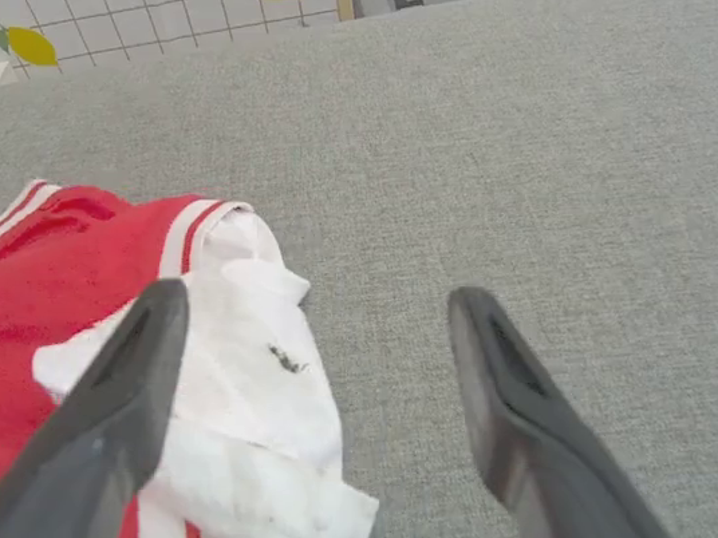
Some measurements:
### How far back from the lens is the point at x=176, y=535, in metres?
Approximately 0.153 m.

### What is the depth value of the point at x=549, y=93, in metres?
Approximately 0.299 m.

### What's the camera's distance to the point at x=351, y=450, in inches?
Approximately 7.6 in.

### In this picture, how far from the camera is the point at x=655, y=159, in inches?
Approximately 10.4 in.

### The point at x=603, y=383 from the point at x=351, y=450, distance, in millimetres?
Approximately 76 mm.

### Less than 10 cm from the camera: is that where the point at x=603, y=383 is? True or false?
False.

